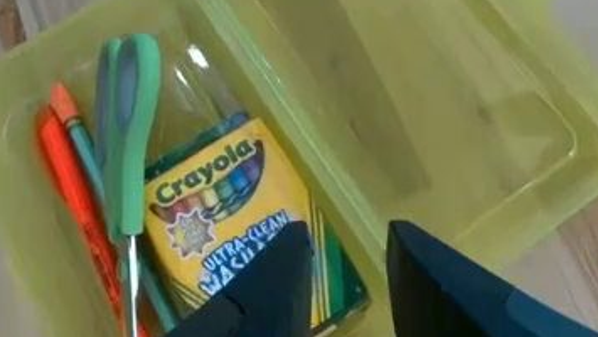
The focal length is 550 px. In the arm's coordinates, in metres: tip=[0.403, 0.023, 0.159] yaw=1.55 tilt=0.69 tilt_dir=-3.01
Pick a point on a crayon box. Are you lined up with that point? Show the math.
Crayon box: at (226, 219)
Spot straight below the gripper: (363, 292)
Gap right in the image ≈ -0.061 m
Gap up in the image ≈ 0.032 m
Image right, in the arm's axes = (cos(yaw), sin(yaw)) = (cos(1.55), sin(1.55)) = (0.021, 1.000)
Image up, in the arm's axes = (-sin(yaw), cos(yaw)) = (-1.000, 0.021)
Move = gap right × image right + gap up × image up = -0.061 × (0.021, 1.000) + 0.032 × (-1.000, 0.021) = (-0.033, -0.060) m
Target = tip + move = (0.403, 0.023) + (-0.033, -0.060) = (0.370, -0.037) m
Distance to move = √((-0.033)² + (-0.060)²) = 0.068 m
Lined up (within 0.02 m)? 0.068 ≥ 0.02, so no
